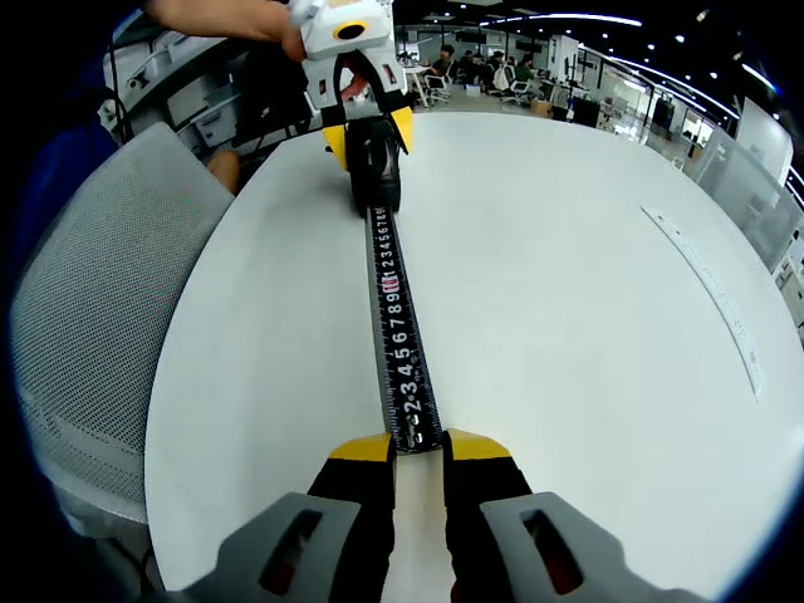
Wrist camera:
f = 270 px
I need the width of the tape measure at (406, 388).
=> approx. 2.3 cm
